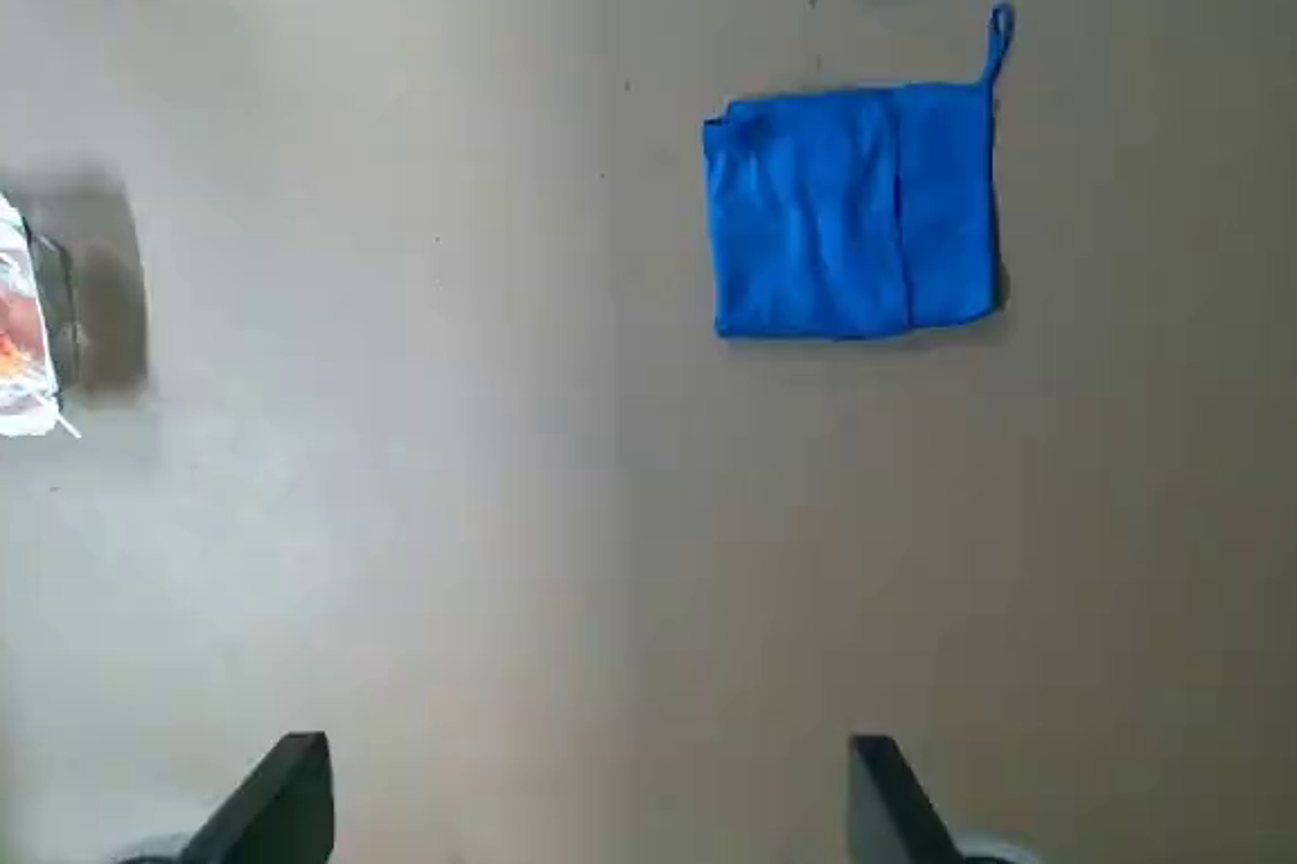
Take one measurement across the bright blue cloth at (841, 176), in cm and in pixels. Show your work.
Actual size ≈ 17.1 cm
Endpoints: (707, 185), (990, 167)
Apparent size = √((990 − 707)² + (185 − 167)²) = 284 px
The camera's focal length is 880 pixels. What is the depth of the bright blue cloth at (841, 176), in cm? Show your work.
Distance from the camera = focal length × actual size ÷ apparent size = 880 × 17.1 ÷ 284 = 53.0 cm
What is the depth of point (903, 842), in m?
0.108
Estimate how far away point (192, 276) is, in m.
0.592
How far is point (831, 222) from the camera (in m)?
0.533
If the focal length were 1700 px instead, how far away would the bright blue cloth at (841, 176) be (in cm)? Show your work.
Distance from the camera = focal length × actual size ÷ apparent size = 1700 × 17.1 ÷ 284 = 102.4 cm
